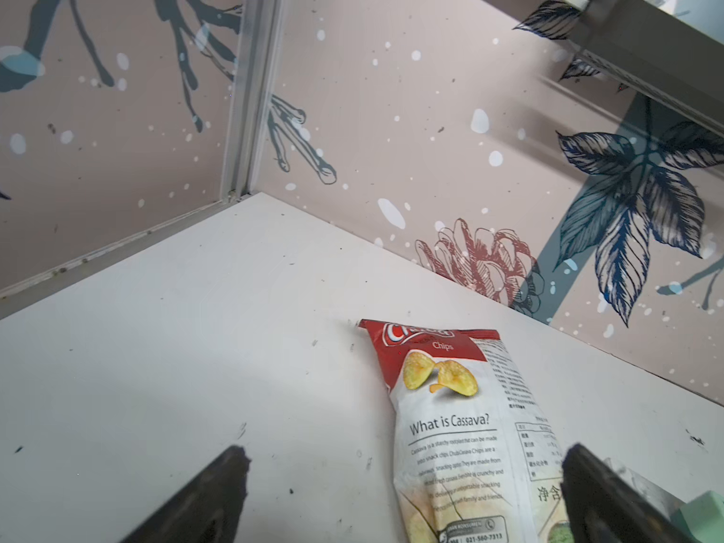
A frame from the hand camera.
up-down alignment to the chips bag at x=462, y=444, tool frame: down: 12 cm
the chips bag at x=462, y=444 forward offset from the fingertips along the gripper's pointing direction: 10 cm
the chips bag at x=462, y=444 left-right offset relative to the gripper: right: 5 cm
